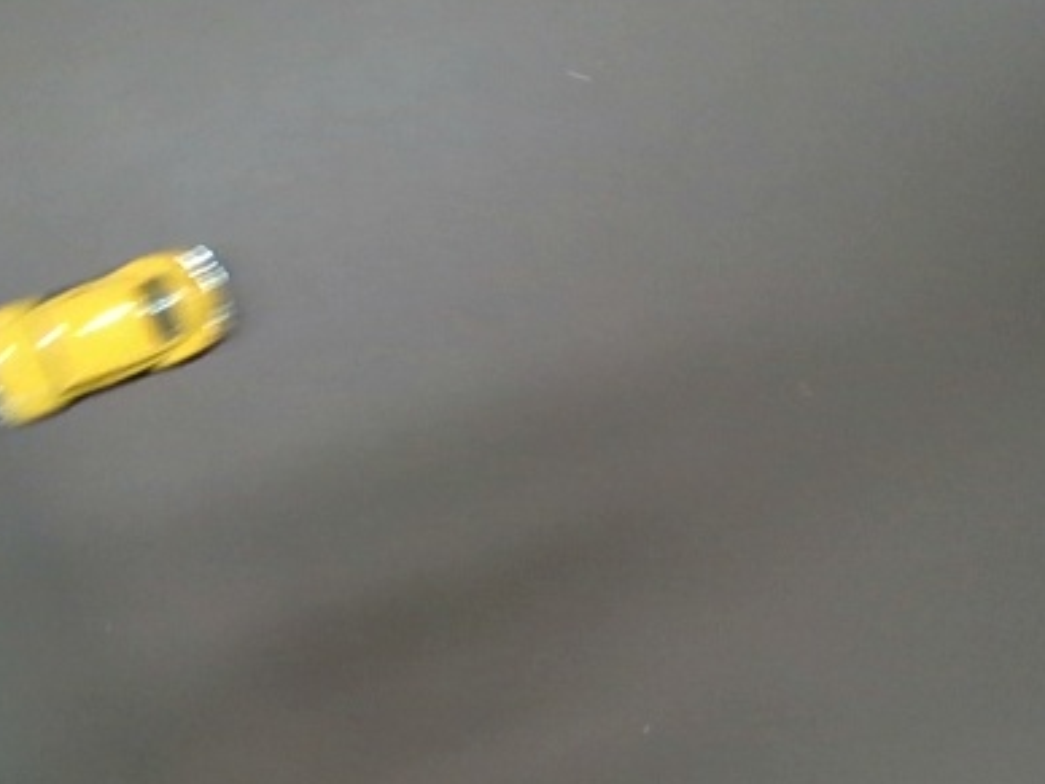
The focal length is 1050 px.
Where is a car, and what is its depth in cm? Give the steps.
Location: (100, 338)
Edges: (79, 283), (119, 383)
Size in pixels = √((119 − 79)² + (383 − 283)²) = 108 px
Actual size ≈ 4.6 cm
Distance from the camera = focal length × actual size ÷ size in pixels = 1050 × 4.6 ÷ 108 = 44.7 cm
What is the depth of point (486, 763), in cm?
52.1
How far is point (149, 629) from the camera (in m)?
0.496
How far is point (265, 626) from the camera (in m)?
0.499
